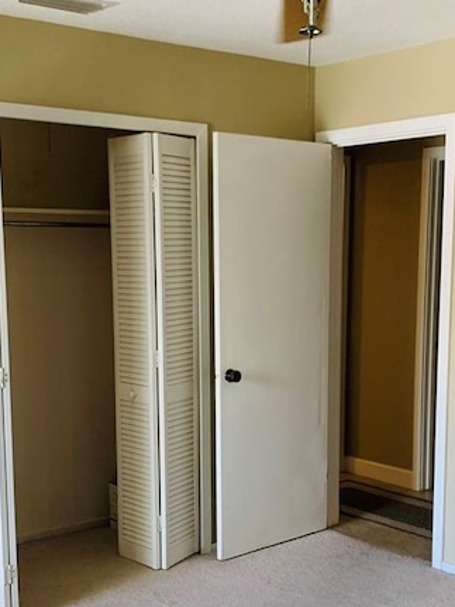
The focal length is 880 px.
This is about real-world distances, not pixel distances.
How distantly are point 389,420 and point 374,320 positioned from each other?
0.65 meters

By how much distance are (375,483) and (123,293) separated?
2.38 meters

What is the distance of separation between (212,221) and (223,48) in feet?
2.63

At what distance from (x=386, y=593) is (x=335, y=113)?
2364mm

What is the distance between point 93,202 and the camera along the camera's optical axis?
468 centimetres

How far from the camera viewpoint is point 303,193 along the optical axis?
4.34 meters

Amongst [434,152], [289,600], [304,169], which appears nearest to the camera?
[289,600]

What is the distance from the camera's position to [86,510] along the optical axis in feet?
15.4

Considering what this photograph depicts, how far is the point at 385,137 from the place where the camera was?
14.1 feet

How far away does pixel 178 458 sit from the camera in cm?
410

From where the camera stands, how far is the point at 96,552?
4.27 meters

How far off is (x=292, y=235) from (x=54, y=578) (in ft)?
6.42

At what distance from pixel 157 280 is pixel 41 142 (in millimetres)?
1106

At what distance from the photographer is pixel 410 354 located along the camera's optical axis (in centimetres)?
548

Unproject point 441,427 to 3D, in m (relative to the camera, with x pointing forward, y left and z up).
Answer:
(4.01, -0.99, -0.57)

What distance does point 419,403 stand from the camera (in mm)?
5396

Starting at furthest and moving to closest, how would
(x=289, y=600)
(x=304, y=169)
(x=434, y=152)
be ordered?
(x=434, y=152) > (x=304, y=169) > (x=289, y=600)

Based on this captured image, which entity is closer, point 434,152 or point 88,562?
point 88,562

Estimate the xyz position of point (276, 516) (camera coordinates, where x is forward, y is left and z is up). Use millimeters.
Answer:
(4325, -247, -1066)

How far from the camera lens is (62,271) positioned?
456 centimetres

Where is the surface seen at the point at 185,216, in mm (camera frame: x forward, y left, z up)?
(4101, 193, 393)
